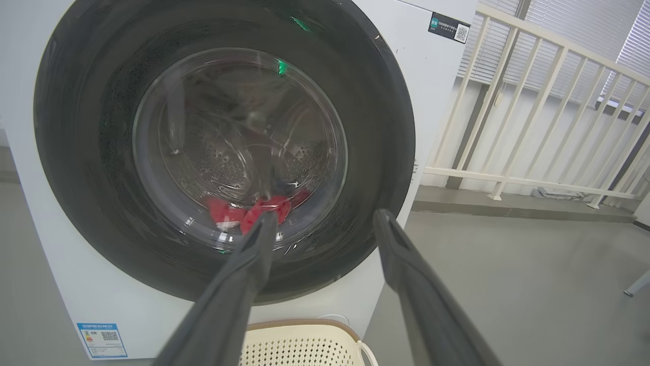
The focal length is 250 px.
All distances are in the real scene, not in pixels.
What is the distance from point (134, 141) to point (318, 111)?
24.6cm

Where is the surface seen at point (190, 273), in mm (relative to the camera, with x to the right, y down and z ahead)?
(-199, 144, 365)

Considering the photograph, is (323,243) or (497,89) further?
(497,89)

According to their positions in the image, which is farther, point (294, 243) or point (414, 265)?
point (294, 243)

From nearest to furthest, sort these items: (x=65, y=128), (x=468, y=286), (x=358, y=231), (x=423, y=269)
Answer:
1. (x=423, y=269)
2. (x=65, y=128)
3. (x=358, y=231)
4. (x=468, y=286)

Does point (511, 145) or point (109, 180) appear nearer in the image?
point (109, 180)

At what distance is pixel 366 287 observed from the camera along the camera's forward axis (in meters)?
0.50

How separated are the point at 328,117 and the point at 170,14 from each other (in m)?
0.21

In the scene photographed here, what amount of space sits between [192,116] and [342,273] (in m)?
0.33

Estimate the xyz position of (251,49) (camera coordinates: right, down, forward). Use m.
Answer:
(-0.085, -0.148, 0.284)

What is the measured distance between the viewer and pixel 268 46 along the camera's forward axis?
11.05 inches

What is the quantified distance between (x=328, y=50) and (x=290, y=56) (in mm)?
45

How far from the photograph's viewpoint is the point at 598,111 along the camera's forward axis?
4.593 feet

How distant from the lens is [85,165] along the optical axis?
28.3cm

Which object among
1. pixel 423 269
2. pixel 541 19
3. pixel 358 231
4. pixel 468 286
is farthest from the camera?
pixel 541 19

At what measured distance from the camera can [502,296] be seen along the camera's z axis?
82.2 cm

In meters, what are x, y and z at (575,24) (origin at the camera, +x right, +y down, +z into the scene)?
(1.291, -0.791, 1.185)

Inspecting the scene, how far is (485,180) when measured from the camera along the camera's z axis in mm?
1601

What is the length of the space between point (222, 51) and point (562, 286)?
4.370ft

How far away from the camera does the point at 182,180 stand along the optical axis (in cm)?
39.7

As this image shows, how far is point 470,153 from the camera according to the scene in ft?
4.87

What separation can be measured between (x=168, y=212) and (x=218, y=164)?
0.334 feet

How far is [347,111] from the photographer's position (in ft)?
1.07
